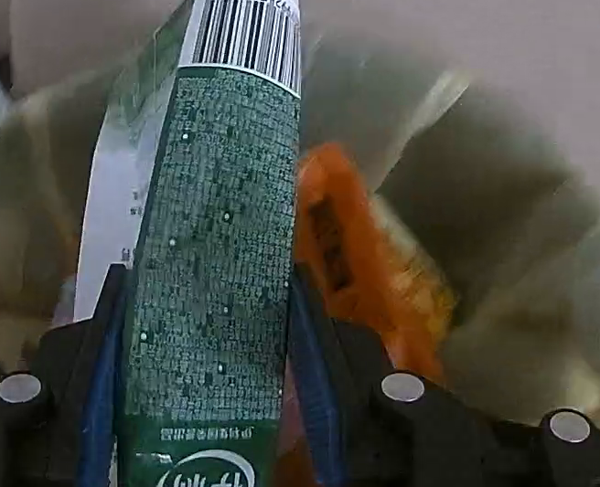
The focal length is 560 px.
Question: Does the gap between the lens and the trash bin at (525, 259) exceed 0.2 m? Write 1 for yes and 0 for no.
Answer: 0

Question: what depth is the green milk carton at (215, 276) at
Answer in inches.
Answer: 4.0

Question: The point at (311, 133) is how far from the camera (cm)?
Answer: 16.8

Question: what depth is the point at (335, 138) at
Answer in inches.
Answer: 6.6

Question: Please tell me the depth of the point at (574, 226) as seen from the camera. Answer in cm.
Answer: 14.1

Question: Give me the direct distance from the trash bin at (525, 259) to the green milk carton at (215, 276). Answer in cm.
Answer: 9.5

